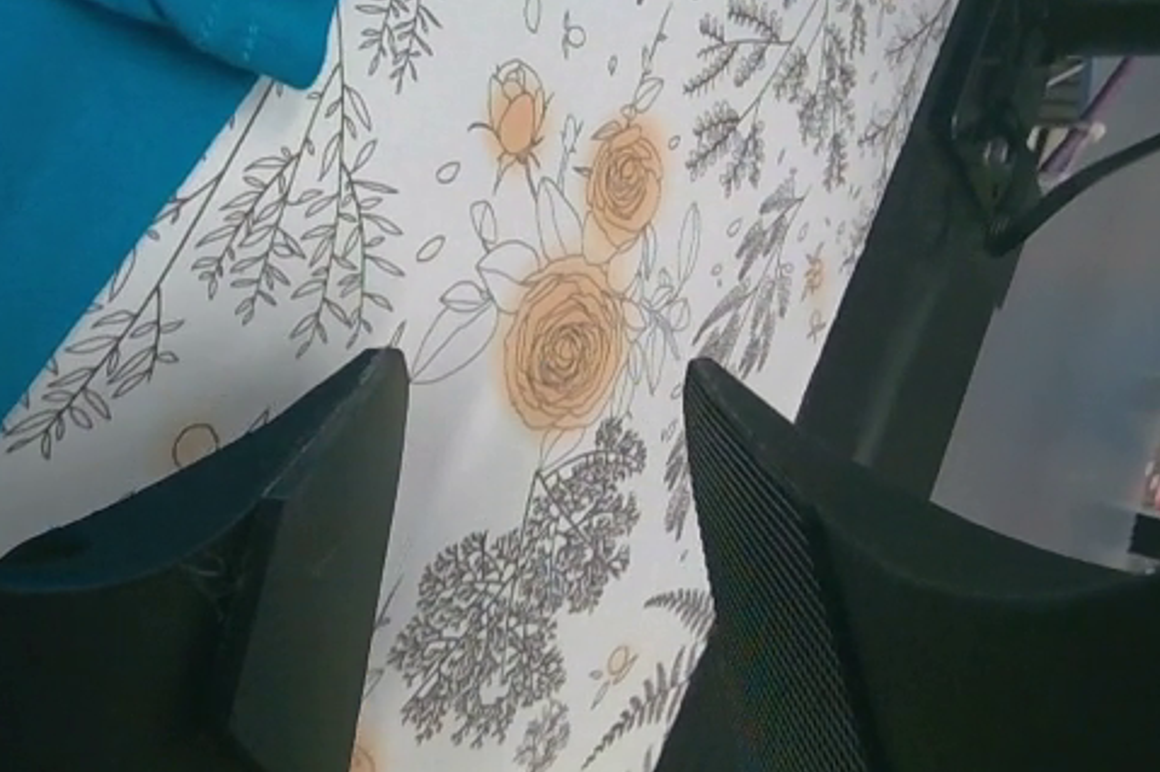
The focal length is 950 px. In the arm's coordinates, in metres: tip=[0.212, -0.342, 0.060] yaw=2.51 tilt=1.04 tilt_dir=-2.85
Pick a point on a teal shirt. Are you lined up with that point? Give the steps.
Teal shirt: pixel (8, 32)
Going straight down, the gripper lands at: (373, 333)
Error right in the image ≈ -0.065 m
Error up in the image ≈ 0.049 m
Image right, in the arm's axes = (cos(yaw), sin(yaw)) = (cos(2.51), sin(2.51)) = (-0.807, 0.590)
Image up, in the arm's axes = (-sin(yaw), cos(yaw)) = (-0.590, -0.807)
Move = error right · image right + error up · image up = -0.065 · (-0.807, 0.590) + 0.049 · (-0.590, -0.807) = (0.024, -0.078) m
Goal = tip + move = (0.212, -0.342) + (0.024, -0.078) = (0.236, -0.420) m
Distance to move = √(0.024² + (-0.078)²) = 0.082 m
Lined up (within 0.02 m)? 0.082 ≥ 0.02, so no
